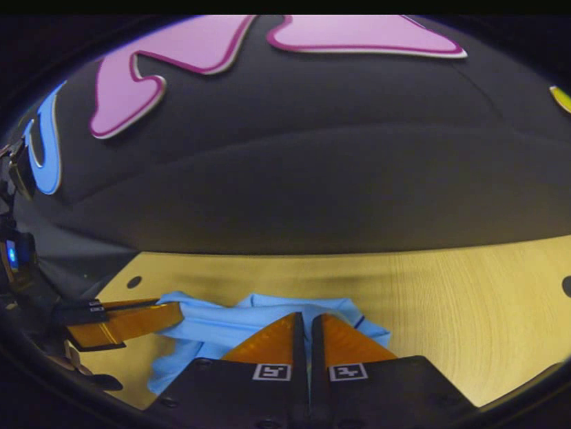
| point (490, 267) z-depth | 0.204 m |
| true distance point (252, 141) to point (308, 74) | 0.089 m |
| Euclidean point (364, 72)–point (490, 267) | 0.322 m |
| depth at point (308, 74) | 0.143 m |
| excess range of point (394, 262) relative to point (252, 141) | 0.087 m |
